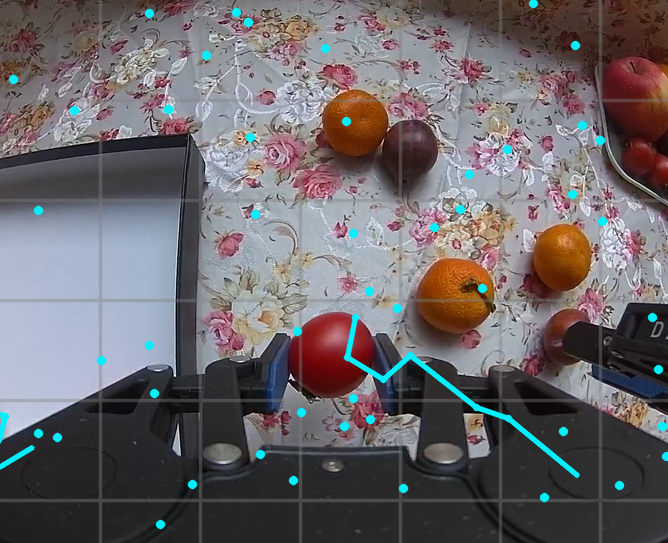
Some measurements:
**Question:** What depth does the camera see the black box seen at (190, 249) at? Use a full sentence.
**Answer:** The black box seen at (190, 249) appears at a camera distance of 187 millimeters.

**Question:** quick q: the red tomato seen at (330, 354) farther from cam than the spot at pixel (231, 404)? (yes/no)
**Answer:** yes

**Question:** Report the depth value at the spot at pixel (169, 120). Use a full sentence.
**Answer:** Looking through the camera, the spot at pixel (169, 120) is about 225 millimeters away.

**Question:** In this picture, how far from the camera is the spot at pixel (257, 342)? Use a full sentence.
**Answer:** The camera depth at the spot at pixel (257, 342) is 202 millimeters.

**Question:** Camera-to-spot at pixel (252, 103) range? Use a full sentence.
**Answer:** The estimated depth of the spot at pixel (252, 103) from the camera is 231 millimeters.

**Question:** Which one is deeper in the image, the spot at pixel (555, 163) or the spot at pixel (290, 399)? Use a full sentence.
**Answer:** Ranking the spot at pixel (290, 399) and the spot at pixel (555, 163) by depth, the farther comes out as the spot at pixel (555, 163).

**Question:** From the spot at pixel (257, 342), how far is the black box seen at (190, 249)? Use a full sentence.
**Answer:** Measured point to point, the spot at pixel (257, 342) and the black box seen at (190, 249) are 62 millimeters apart.

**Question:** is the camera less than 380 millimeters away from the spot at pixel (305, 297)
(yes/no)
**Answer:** yes

